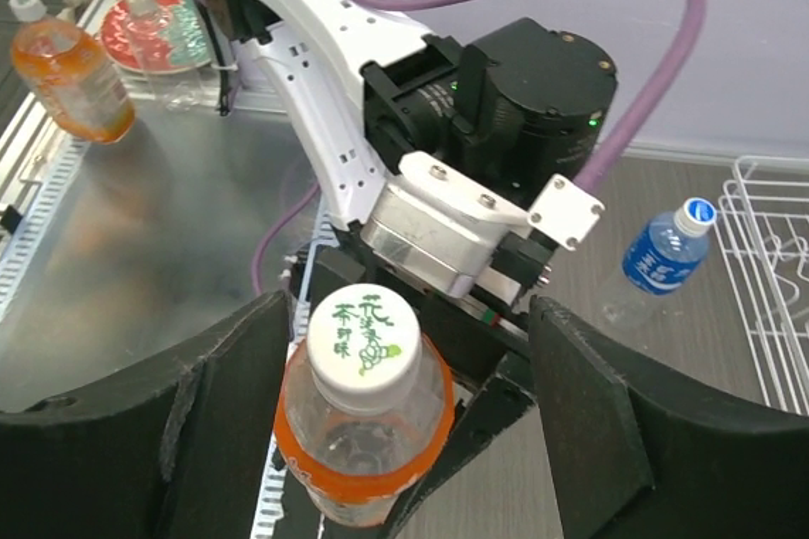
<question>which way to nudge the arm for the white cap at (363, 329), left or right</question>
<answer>Left.</answer>
